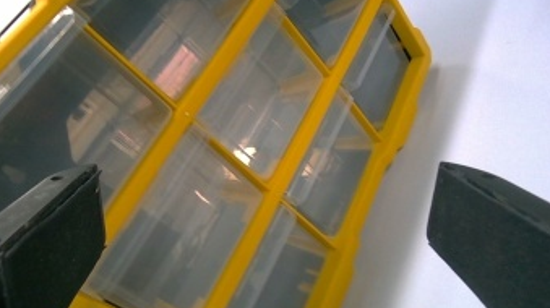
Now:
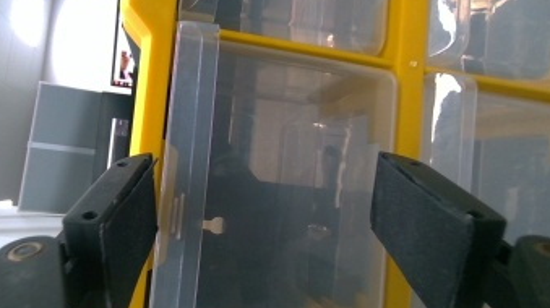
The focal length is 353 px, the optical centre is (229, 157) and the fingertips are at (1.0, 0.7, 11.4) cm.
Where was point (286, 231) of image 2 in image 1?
[43, 132]
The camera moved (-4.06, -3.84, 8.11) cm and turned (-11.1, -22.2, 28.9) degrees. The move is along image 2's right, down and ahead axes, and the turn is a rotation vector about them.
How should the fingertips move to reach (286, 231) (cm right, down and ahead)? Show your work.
Match in image 1: (43, 132)
Lens distortion: small
Without the rotation = (43, 132) rotated by (11.1, 22.2, -28.9) degrees = (182, 123)
Shift in y = 123 - 231 = -108 px
Pixels from centre = 123 - 157 = -34 px
Depth = (focal length · move down - pixels from centre · move ahead) / shift = (353 · (-3.84) - (-34) · 8.11) / (-108) = (-1355.52 - (-275.74)) / (-108) = -1079.78 / (-108) = 10.0 cm
Right of the camera = (x - centre x) · depth / focal length = (286 - 229) · 10.0 / 353 = 1.6 cm
Down from the camera = (y - centre y) · depth / focal length = (231 - 157) · 10.0 / 353 = 2.1 cm
From the fingertips = (right, down, depth) - fingertips = (1.6, 2.1, 10.0) - (1.0, 0.7, 11.4) = (0.6, 1.4, -1.4) cm
Is that point where the fingertips would close? yes
